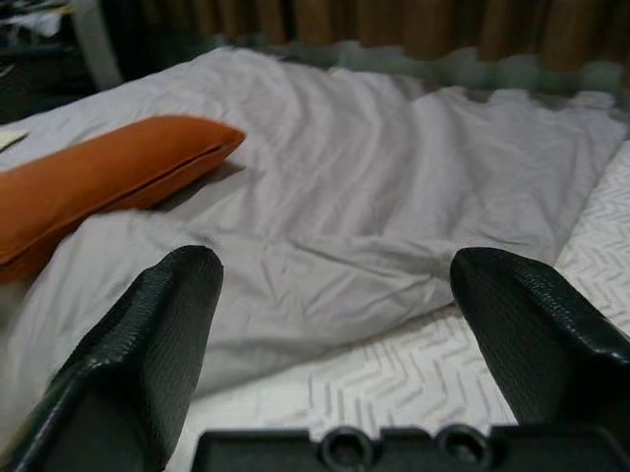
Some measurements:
Operator: Estimate, in the real 3D scene, the distance from the spot at (346, 76) to the spot at (387, 215). Round it. Answer in a sentence.
Robot: The spot at (346, 76) and the spot at (387, 215) are 59 cm apart.
Operator: does the spot at (387, 215) sit closer to the lens than the spot at (104, 73) does
Robot: yes
Operator: The spot at (344, 205) and the spot at (104, 73): distance? Round it. Answer in a sentence.
Robot: The spot at (344, 205) and the spot at (104, 73) sit about 90 cm from each other.
Operator: What is the depth value of the spot at (346, 76)? Round it. Answer in a sentence.
Robot: The spot at (346, 76) appears at a camera distance of 101 cm.
Operator: What's the 3D distance the spot at (266, 327) to the spot at (162, 442)? Round it. Answer in a sentence.
Robot: The spot at (162, 442) lies at a distance from the spot at (266, 327) of about 32 cm.
Operator: Find the depth of the spot at (344, 205). Round it. Answer in a sentence.
Robot: From the viewpoint of this photo, the spot at (344, 205) is 59 cm away.
Operator: I'd like to know which is nearer the camera: the spot at (288, 137) or the spot at (266, 327). Answer in a sentence.
Robot: Comparing the spot at (288, 137) and the spot at (266, 327), the smaller distance from the camera belongs to the spot at (266, 327).
Operator: How far from the camera would you say the spot at (162, 442) is? Round it. Tell me briefly.
Robot: The camera depth at the spot at (162, 442) is 7 cm.
